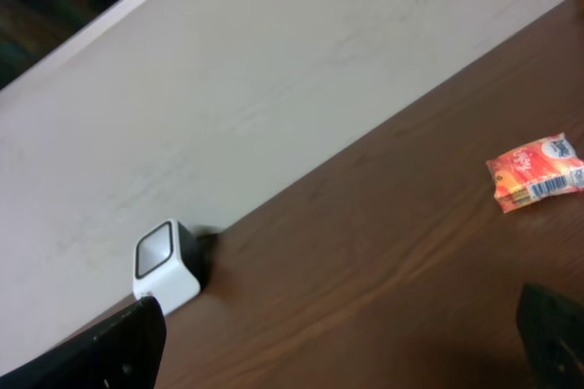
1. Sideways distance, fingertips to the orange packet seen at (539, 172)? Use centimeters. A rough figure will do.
17 centimeters right
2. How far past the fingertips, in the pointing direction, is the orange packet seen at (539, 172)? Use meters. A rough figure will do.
0.20 meters
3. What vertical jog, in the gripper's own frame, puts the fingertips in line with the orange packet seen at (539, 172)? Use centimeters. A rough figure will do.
3 centimeters down
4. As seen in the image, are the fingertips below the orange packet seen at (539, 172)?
yes
